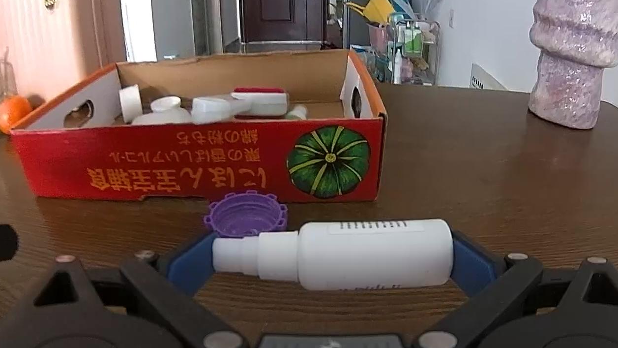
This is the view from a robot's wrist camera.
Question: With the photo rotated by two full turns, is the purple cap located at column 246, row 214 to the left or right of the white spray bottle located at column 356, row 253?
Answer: left

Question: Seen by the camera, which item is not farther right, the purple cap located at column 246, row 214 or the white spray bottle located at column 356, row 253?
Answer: the purple cap

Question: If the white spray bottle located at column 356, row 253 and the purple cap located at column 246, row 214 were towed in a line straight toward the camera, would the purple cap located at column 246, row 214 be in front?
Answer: no

